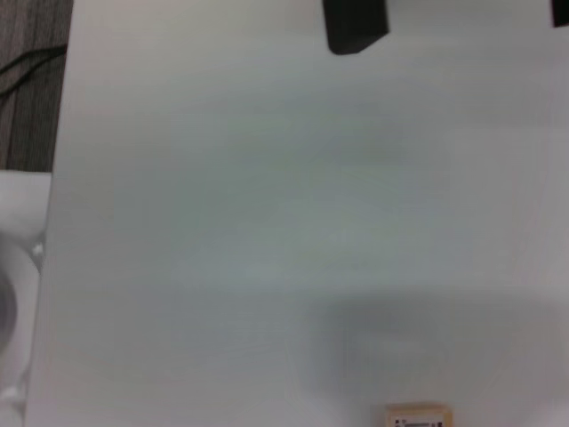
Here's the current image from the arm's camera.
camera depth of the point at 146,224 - 21.5 centimeters
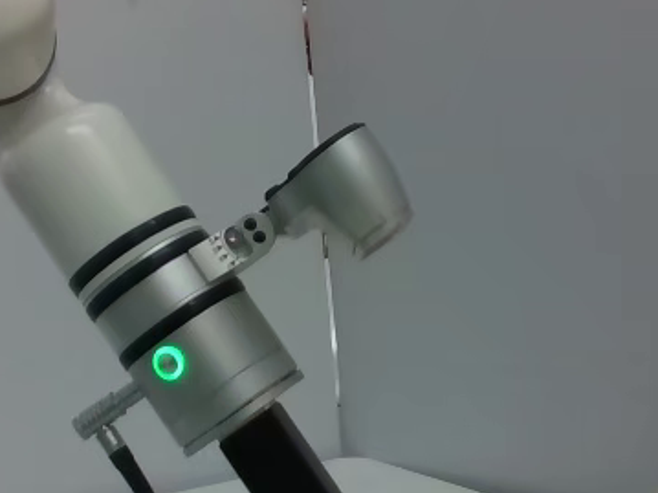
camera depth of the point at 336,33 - 97.9 centimeters
